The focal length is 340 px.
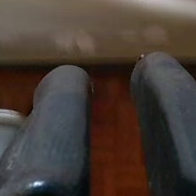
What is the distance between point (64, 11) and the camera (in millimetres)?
238

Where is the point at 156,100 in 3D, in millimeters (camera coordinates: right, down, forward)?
(13, 1, 73)

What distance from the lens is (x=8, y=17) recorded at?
0.817 ft

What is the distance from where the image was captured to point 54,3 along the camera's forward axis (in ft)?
0.755

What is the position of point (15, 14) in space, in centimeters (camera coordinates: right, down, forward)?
(-6.0, -6.1, 24.4)

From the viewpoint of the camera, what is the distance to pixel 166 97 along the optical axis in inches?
2.78

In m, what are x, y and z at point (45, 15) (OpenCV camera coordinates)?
(-0.039, -0.059, 0.244)

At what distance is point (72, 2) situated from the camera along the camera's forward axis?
228 mm

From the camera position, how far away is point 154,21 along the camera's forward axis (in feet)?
0.778

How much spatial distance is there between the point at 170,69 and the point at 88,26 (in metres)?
0.179

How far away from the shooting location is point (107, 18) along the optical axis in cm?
24.0

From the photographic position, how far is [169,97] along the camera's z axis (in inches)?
2.77

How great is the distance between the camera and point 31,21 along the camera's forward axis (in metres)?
0.253
